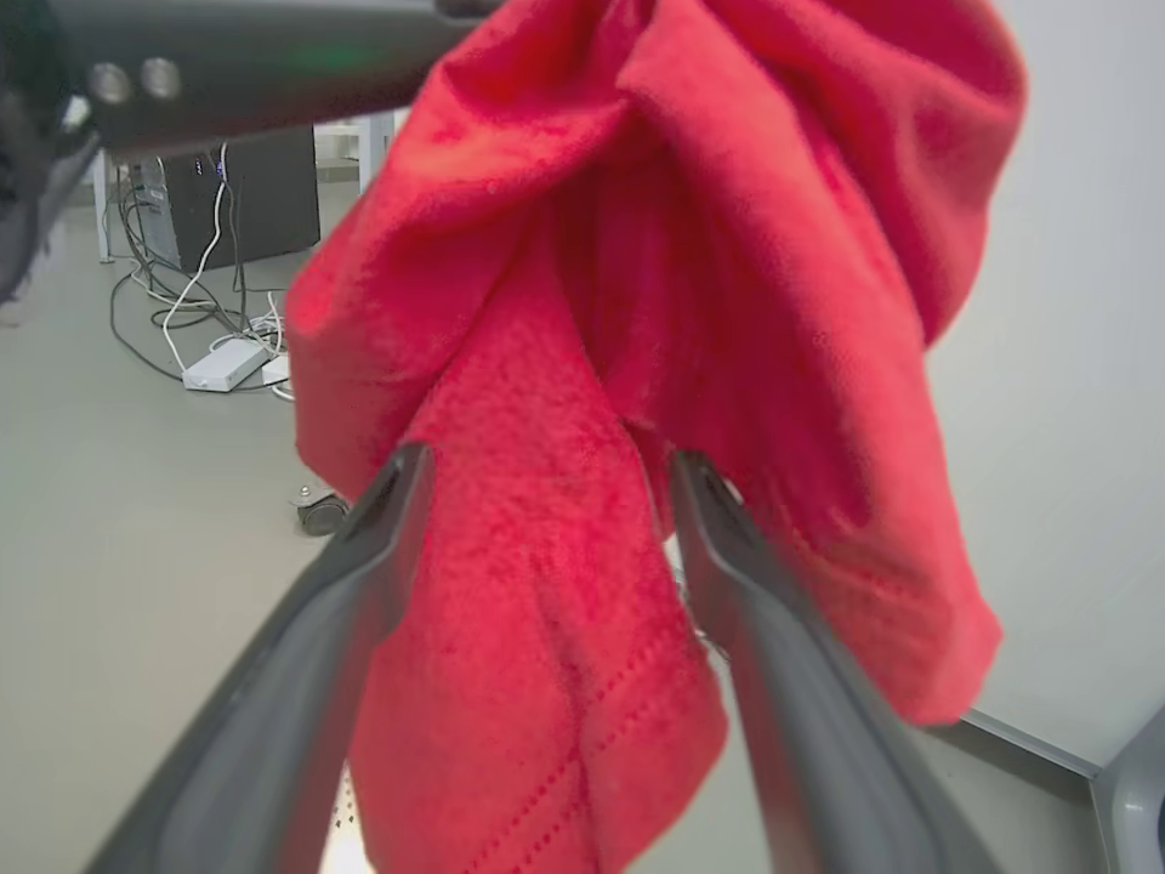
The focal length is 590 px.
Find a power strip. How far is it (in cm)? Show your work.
Pixel: (227, 365)
Edges: (193, 390), (259, 344)
Size in the image = √((259 - 193)² + (390 - 344)²) = 80 px
Physical size ≈ 17.0 cm
Distance = focal length · physical size / size in the image = 590 · 17.0 / 80 = 125.4 cm
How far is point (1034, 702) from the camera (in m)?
0.571
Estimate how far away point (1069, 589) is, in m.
0.517
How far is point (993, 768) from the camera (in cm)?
63.6
